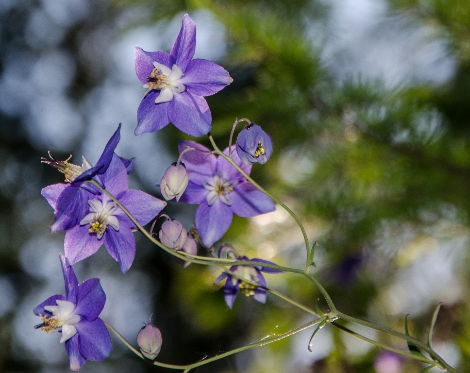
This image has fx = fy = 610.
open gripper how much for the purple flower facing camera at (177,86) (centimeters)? 3.8
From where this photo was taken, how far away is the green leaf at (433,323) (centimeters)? 19.1
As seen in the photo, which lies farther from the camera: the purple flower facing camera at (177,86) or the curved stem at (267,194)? purple flower facing camera
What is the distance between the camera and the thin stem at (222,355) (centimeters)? 18.2
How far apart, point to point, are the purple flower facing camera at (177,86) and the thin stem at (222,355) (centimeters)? 9.3
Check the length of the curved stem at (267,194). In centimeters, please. 5.2
